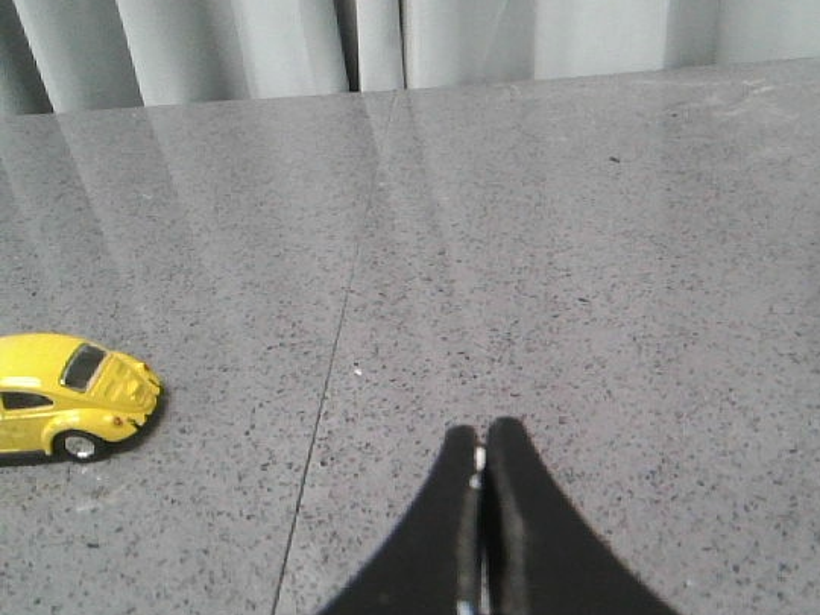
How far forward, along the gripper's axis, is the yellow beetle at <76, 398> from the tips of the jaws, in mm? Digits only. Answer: 164
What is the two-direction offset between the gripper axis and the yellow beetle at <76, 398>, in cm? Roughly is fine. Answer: left by 16 and down by 8
